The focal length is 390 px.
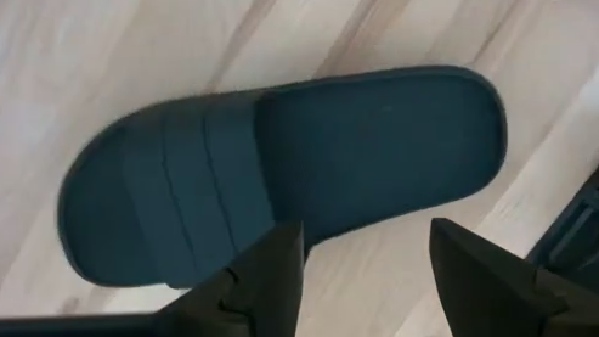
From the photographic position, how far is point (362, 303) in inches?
9.87

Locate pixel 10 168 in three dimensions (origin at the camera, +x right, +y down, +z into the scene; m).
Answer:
(-0.155, 0.000, 0.226)

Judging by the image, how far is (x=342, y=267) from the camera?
24.3 centimetres

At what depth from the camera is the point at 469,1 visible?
0.665 feet

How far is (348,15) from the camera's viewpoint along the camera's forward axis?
0.205 metres

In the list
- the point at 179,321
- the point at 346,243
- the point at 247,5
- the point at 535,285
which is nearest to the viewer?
the point at 179,321

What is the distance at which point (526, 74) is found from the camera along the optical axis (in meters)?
0.214

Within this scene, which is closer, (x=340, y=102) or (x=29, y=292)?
(x=340, y=102)

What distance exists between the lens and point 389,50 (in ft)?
0.686

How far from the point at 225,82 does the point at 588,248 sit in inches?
9.61

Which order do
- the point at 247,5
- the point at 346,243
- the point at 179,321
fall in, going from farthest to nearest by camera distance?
the point at 346,243
the point at 247,5
the point at 179,321

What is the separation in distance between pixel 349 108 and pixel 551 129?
0.414 feet

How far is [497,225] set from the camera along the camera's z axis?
238mm

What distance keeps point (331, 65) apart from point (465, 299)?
155 mm

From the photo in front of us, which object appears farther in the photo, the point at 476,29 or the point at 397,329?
the point at 397,329

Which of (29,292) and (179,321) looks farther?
(29,292)

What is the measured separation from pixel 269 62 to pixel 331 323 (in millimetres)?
166

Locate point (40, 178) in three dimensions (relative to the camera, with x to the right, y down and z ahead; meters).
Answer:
(-0.141, 0.005, 0.228)

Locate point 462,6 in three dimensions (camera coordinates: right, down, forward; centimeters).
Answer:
(8.8, -8.7, 20.3)

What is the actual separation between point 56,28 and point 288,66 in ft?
0.381

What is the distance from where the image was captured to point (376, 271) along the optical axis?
24.5 cm

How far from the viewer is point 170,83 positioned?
0.214 meters

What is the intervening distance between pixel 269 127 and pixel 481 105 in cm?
11.4
